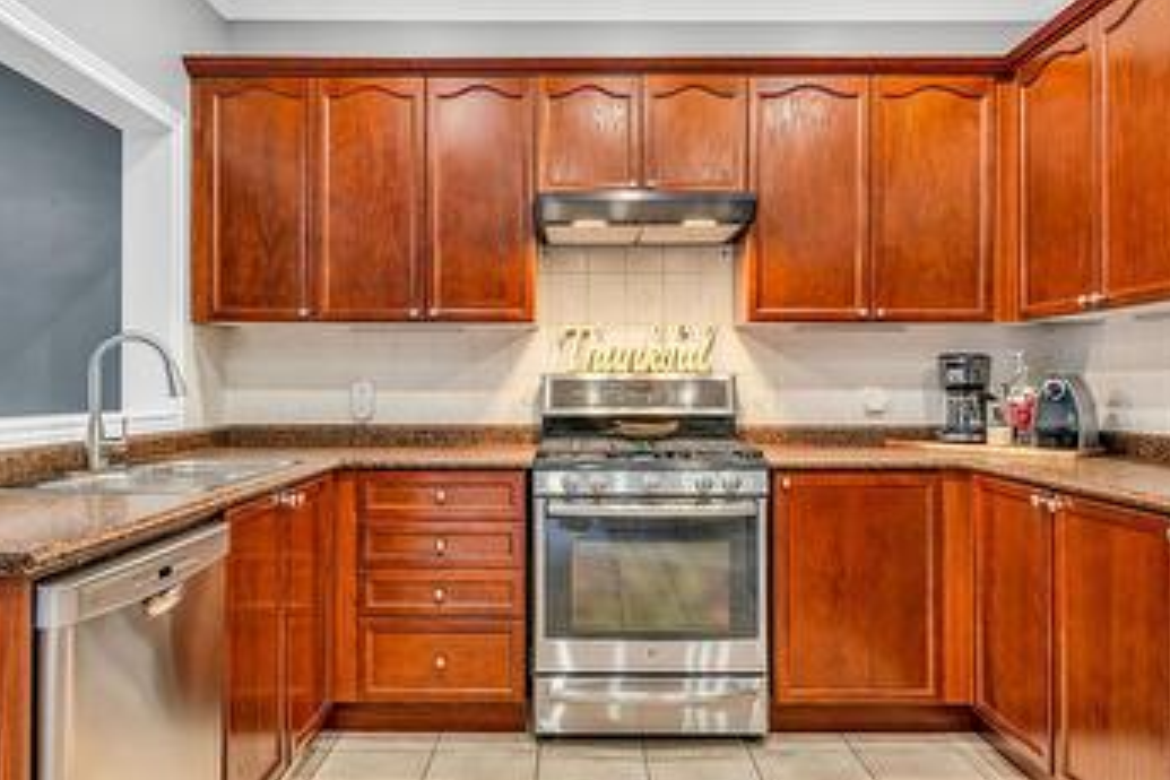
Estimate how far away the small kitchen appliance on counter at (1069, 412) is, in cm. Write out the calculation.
Edge pixels: (1065, 374), (1065, 449)
Real span ≈ 25.7 cm
Span in pixels = 449 − 374 = 75 px
Focal length ≈ 960 px
Distance = focal length × real span ÷ span in pixels = 960 × 25.7 ÷ 75 = 329.0 cm
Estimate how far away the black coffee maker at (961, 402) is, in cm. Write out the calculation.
Edge pixels: (964, 351), (964, 442)
Real span ≈ 34.7 cm
Span in pixels = 442 − 351 = 91 px
Distance = focal length × real span ÷ span in pixels = 960 × 34.7 ÷ 91 = 366.1 cm
